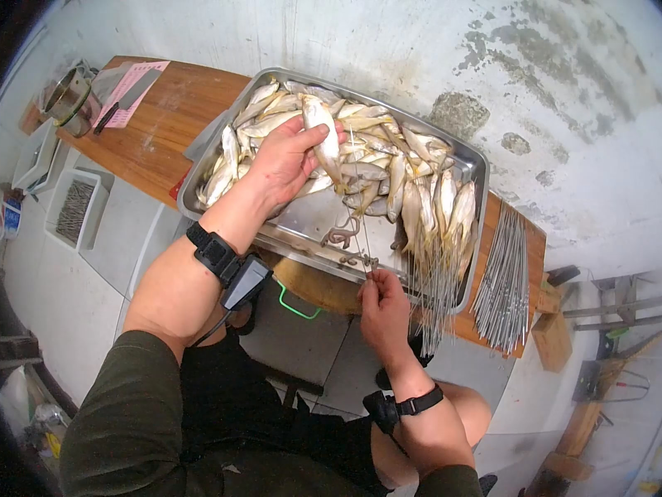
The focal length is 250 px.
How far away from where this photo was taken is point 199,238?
260mm

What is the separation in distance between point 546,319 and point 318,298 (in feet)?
3.97

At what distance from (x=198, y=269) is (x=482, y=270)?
0.63 metres

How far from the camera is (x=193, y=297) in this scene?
0.26 metres

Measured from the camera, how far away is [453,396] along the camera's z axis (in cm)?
35.5

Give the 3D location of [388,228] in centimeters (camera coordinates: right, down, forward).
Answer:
(11.6, -4.1, 50.5)

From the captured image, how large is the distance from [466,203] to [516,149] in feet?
0.76

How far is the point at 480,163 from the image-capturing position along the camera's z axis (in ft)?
1.67

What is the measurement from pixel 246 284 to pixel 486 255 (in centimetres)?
60.0

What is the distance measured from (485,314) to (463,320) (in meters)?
0.07

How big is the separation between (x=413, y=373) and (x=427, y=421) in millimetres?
78

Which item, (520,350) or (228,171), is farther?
(520,350)

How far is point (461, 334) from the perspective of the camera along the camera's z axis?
0.54 metres

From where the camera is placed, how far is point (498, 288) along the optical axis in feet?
1.84

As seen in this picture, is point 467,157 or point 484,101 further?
point 467,157

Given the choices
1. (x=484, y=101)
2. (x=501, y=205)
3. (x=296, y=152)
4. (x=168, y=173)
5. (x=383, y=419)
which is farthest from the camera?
(x=501, y=205)

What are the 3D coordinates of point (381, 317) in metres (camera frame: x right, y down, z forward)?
(0.068, 0.094, 0.335)

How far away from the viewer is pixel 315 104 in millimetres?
295

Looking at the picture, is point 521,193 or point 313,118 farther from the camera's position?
point 521,193

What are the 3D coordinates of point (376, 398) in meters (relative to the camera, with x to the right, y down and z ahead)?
(0.068, 0.239, 0.348)

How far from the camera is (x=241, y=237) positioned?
11.31 inches

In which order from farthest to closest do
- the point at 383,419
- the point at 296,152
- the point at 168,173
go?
1. the point at 168,173
2. the point at 383,419
3. the point at 296,152

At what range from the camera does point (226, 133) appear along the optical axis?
1.492 ft
